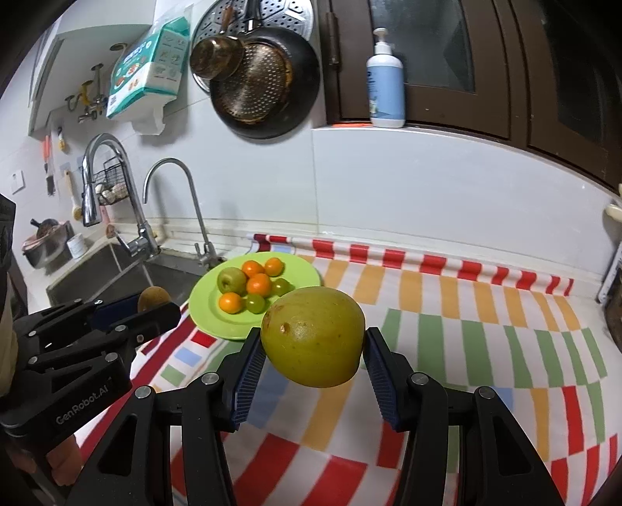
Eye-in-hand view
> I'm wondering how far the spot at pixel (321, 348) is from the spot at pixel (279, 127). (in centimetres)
approx 39.2 centimetres
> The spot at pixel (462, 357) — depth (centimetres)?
25.3 centimetres.
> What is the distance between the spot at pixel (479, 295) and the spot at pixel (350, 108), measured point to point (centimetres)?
I get 41.5 centimetres.
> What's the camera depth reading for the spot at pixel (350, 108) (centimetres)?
38.0 centimetres or so.
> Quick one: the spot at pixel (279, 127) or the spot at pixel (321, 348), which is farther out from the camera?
The spot at pixel (279, 127) is the more distant one.
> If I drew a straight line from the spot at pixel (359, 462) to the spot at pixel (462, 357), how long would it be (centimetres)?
Roughly 18.5 centimetres.
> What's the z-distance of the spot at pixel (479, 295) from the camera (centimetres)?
34.4 centimetres from the camera.
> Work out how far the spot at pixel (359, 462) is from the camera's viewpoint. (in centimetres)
Roughly 16.8 centimetres from the viewpoint.
